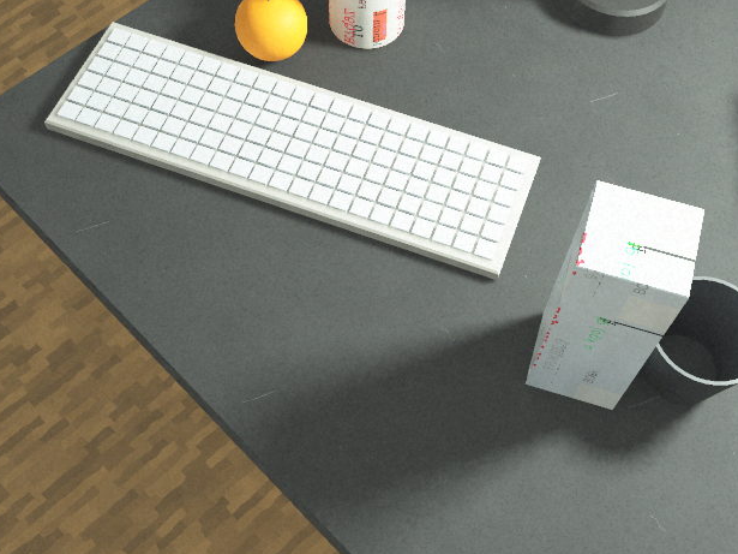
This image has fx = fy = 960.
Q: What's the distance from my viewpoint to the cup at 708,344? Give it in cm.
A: Its depth is about 78.5 cm.
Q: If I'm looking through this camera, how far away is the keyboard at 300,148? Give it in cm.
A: The keyboard at 300,148 sits about 86.3 cm away.
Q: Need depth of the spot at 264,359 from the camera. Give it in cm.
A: It's about 78.3 cm away.
